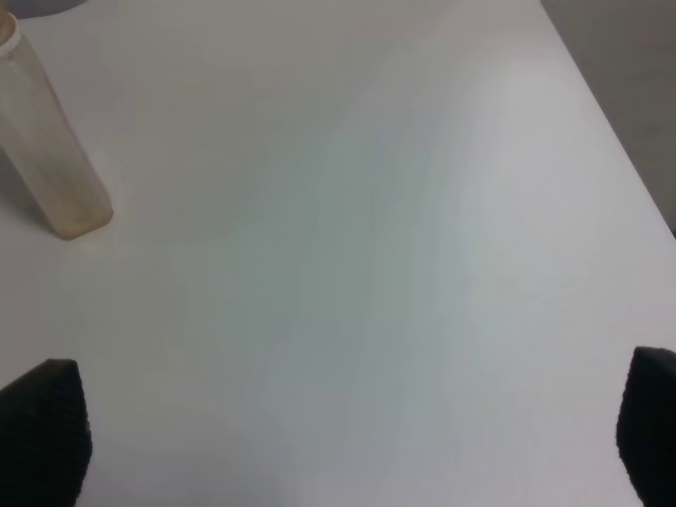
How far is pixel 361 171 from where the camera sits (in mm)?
536

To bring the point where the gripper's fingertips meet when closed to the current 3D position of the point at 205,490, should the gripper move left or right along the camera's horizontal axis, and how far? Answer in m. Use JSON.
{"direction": "left", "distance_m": 0.081}

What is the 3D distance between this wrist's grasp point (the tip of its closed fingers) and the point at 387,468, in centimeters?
28.1

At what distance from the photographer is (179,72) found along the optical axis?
2.056 feet

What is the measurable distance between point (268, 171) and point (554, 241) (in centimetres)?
23.6

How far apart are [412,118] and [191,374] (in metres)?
0.303

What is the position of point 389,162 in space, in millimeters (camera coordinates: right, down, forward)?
(46, -82, 543)

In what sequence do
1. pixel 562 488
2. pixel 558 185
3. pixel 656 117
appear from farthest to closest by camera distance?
pixel 656 117 > pixel 558 185 > pixel 562 488

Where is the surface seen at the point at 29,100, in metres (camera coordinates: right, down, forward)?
(-0.198, -0.101, 0.415)

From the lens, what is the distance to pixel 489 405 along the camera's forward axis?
0.406 metres

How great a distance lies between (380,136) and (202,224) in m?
0.176

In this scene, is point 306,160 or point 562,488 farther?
point 306,160

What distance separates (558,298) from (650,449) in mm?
357

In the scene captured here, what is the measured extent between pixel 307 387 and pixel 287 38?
394mm

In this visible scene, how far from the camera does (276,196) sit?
1.706ft

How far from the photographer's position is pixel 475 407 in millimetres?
405

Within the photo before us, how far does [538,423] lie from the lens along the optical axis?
398 millimetres

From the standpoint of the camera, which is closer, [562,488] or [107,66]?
[562,488]

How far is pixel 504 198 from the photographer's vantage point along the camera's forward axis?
515mm

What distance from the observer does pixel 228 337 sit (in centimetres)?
43.9

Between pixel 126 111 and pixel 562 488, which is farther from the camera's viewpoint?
pixel 126 111

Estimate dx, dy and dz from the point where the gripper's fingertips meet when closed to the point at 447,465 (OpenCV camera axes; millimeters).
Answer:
(62, 93, 263)

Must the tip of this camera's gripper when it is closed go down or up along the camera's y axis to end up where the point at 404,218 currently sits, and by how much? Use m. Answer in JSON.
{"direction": "up", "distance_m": 0.062}

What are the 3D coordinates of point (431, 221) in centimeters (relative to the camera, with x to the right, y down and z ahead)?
(7.6, -2.9, 50.1)

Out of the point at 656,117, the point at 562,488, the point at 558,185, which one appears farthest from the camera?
the point at 656,117

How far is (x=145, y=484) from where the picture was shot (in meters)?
0.380

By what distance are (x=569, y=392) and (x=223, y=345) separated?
0.229 meters
